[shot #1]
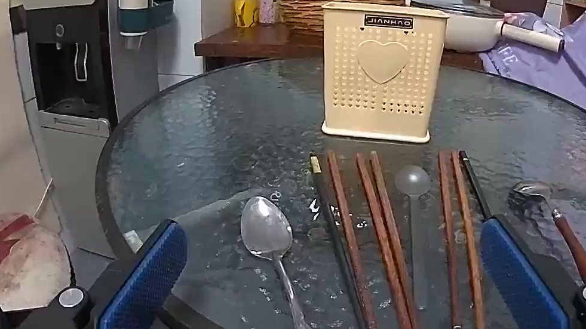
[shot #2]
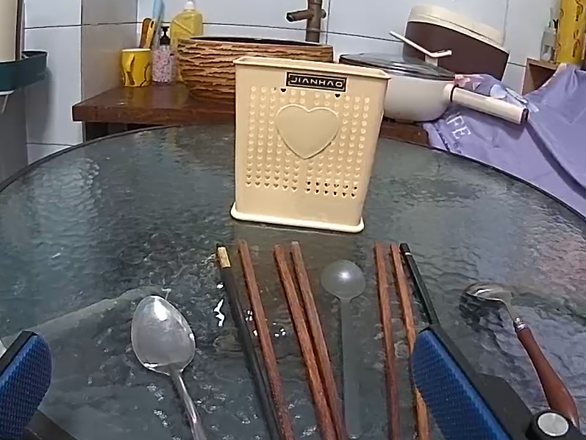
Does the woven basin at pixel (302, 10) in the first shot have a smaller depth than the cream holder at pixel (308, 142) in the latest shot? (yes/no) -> no
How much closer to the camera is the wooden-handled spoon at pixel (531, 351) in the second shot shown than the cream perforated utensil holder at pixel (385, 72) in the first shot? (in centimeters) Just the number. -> 16.8
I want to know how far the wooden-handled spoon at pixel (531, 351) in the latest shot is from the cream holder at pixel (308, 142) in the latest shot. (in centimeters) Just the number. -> 26.3
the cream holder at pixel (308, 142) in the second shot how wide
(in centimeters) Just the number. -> 13.0
